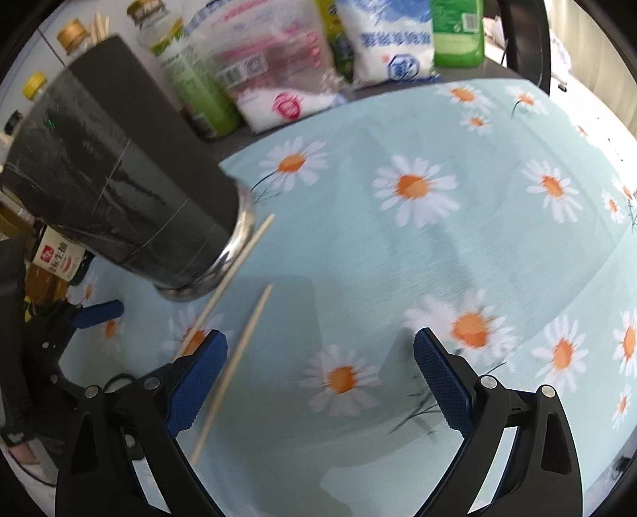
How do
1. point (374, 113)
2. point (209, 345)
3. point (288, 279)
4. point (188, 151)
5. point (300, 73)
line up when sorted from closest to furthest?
point (209, 345) → point (188, 151) → point (288, 279) → point (300, 73) → point (374, 113)

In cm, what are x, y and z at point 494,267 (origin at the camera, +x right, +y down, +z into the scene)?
(10.6, 0.2, 12.0)

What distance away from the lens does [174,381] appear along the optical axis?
0.220 feet

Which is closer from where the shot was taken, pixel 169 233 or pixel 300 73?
pixel 169 233

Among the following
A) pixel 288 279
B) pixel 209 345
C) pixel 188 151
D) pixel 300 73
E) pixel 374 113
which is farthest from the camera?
pixel 374 113

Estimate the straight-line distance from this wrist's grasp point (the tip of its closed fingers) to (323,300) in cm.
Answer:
2.0

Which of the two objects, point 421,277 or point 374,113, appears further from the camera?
point 374,113

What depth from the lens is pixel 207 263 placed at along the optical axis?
154 mm

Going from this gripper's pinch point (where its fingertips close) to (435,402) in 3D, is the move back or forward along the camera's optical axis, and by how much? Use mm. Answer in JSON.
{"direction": "back", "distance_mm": 26}

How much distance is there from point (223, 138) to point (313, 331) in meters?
0.234

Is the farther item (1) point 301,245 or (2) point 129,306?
(2) point 129,306

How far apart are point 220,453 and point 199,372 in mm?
90

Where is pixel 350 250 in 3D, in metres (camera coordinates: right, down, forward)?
(0.020, -0.009, 0.148)

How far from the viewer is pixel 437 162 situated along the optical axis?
0.157 metres

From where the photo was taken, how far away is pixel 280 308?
14.6cm

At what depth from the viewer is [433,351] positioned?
0.091 meters

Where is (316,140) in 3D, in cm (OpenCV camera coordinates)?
(-0.1, -10.9, 19.5)

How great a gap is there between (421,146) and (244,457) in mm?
255

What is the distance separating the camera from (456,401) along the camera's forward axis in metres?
0.065

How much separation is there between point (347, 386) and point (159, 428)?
9.7 centimetres

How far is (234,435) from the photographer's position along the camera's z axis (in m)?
0.119

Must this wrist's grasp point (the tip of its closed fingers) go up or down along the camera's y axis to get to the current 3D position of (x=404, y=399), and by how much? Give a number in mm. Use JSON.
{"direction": "down", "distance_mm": 34}

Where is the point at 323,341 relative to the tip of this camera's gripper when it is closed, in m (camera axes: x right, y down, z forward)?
(0.002, 0.006, 0.002)

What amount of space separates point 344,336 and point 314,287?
3.5 centimetres

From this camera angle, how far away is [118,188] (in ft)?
0.265

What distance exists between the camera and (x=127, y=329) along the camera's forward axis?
174 mm

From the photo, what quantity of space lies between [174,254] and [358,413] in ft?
0.454
